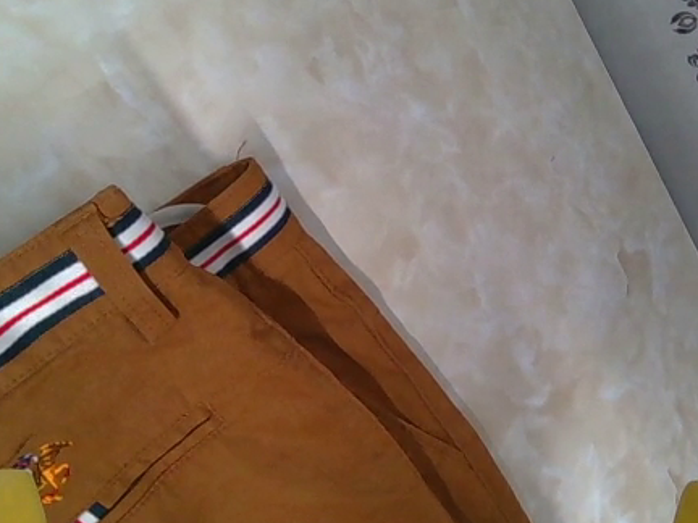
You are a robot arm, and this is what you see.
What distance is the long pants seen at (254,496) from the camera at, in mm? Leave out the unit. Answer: 260
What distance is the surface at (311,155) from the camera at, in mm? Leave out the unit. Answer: 305
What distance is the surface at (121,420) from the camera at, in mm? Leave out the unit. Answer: 229
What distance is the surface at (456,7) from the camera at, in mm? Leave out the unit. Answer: 339
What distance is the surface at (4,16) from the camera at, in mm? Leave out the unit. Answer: 247
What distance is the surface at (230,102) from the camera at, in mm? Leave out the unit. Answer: 287
